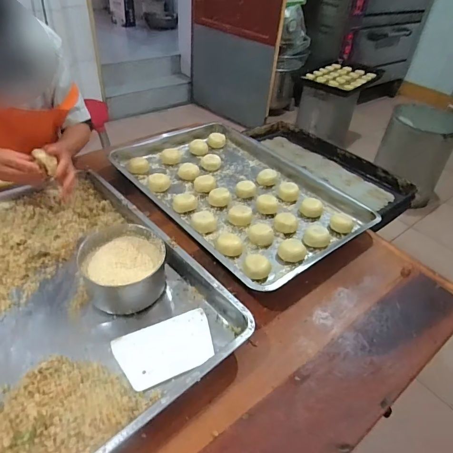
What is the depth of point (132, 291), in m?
0.589
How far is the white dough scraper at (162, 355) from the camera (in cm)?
55.6
